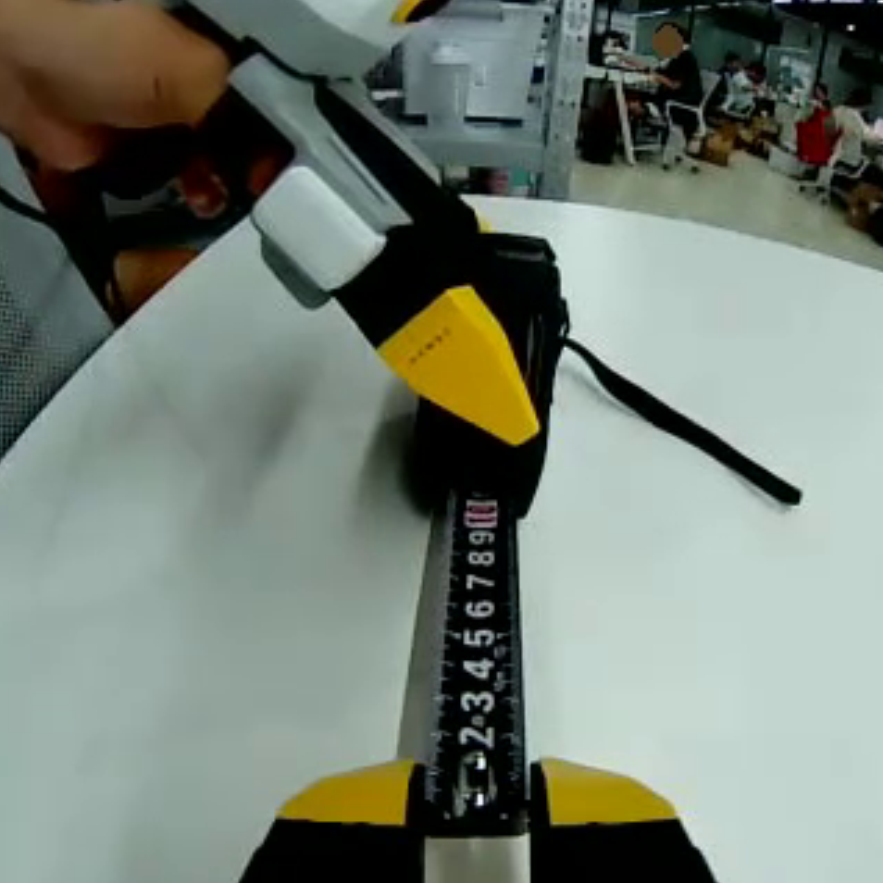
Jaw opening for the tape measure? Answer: The tape measure: about 20 mm.
